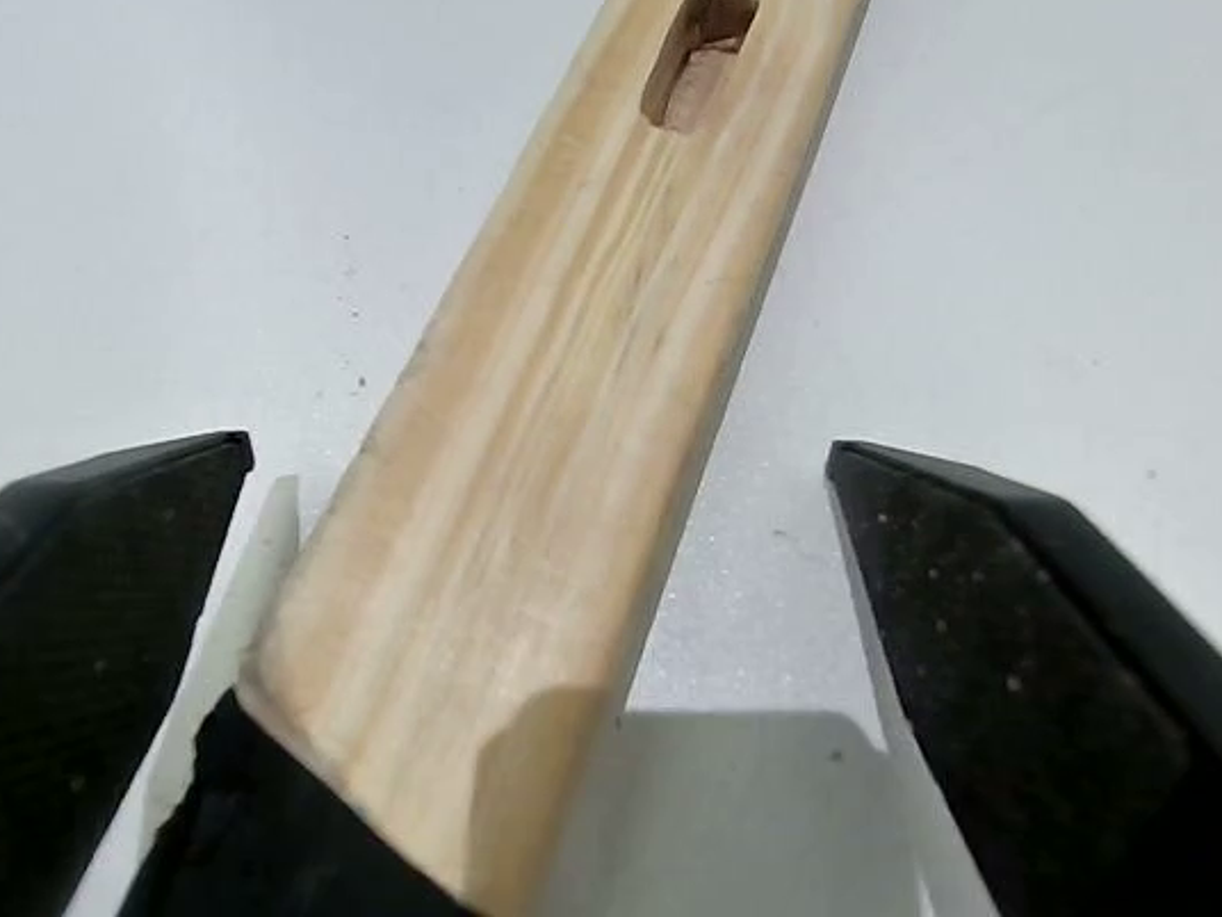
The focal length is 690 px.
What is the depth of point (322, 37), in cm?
15.0
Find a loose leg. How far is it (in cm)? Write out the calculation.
Location: (616, 279)
Edges: (464, 263), (731, 381)
Apparent span = sqrt((731 - 464)^2 + (381 - 263)^2) = 292 px
Physical span ≈ 4.3 cm
Distance from the camera = focal length * physical span / apparent span = 690 * 4.3 / 292 = 10.2 cm
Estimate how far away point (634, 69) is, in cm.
11.3
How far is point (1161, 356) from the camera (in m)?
0.109
